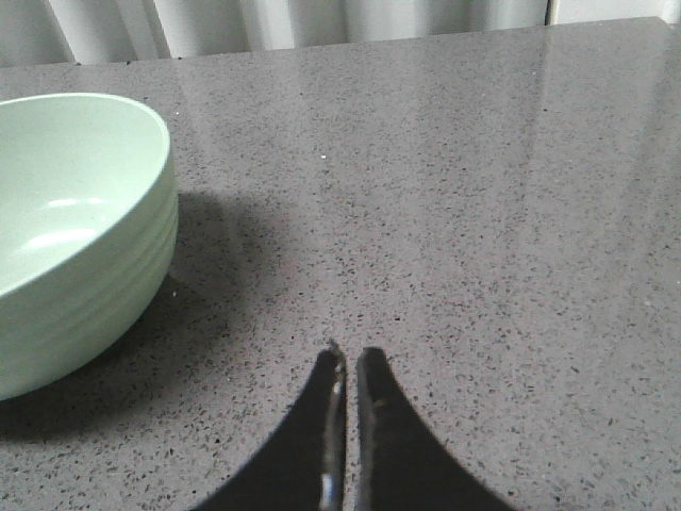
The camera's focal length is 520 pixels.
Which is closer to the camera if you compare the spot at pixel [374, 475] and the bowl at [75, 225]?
The spot at pixel [374, 475]
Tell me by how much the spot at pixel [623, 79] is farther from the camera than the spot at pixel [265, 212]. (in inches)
About 4 inches
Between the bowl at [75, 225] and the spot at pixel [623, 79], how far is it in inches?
About 18 inches
